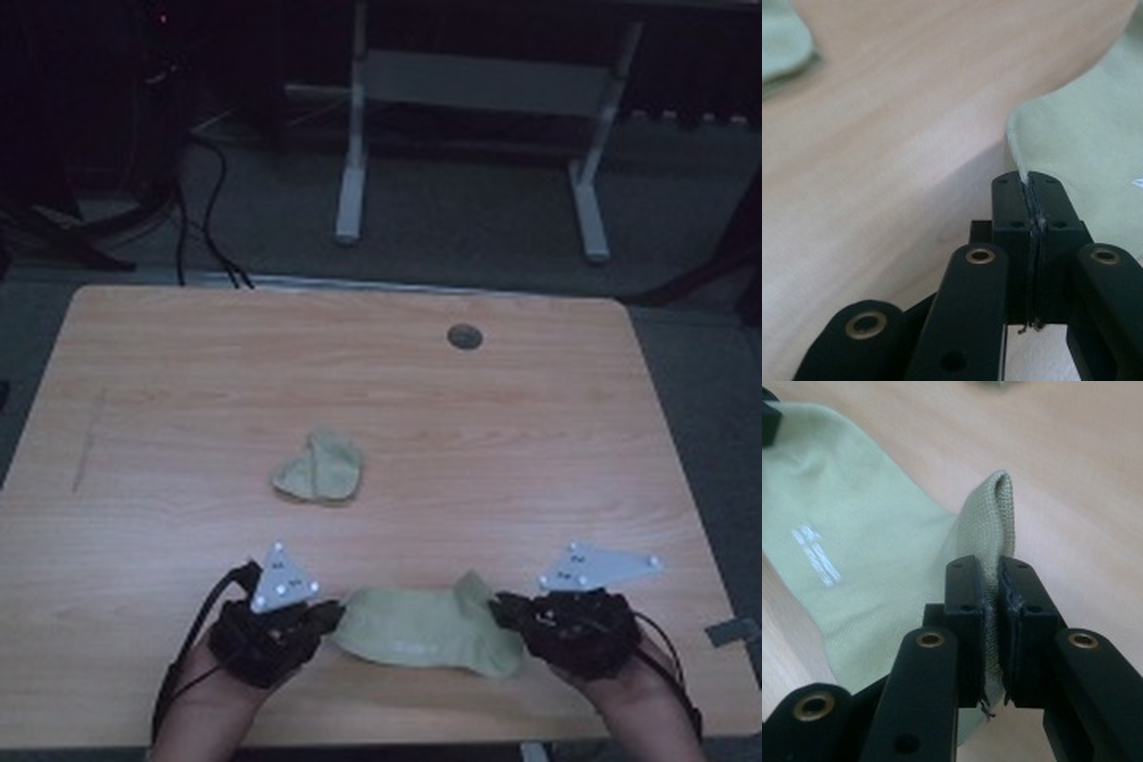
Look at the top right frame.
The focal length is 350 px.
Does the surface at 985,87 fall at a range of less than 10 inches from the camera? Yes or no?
Yes.
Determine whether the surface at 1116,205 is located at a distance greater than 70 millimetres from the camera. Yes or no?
Yes.
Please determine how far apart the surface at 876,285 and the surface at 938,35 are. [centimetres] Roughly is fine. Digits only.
17
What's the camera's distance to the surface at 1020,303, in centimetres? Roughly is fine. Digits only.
8
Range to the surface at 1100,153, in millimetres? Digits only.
133
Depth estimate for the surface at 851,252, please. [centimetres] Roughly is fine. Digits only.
16
